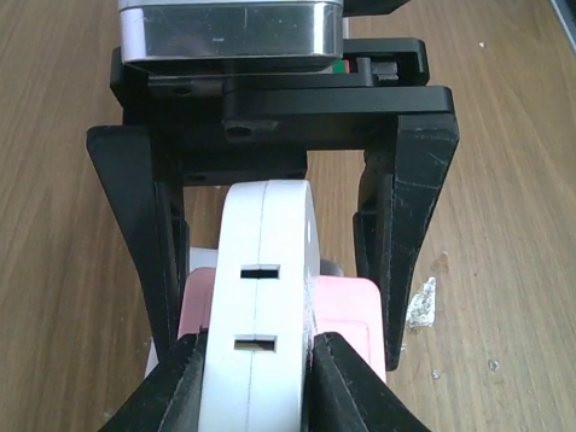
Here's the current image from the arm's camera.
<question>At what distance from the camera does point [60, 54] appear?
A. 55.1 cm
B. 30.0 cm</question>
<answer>B</answer>
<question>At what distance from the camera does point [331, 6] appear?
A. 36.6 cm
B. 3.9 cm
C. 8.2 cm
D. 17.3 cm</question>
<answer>C</answer>
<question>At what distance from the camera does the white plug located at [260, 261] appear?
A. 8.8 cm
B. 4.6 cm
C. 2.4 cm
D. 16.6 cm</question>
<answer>A</answer>
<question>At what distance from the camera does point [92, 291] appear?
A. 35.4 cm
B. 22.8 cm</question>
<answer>B</answer>
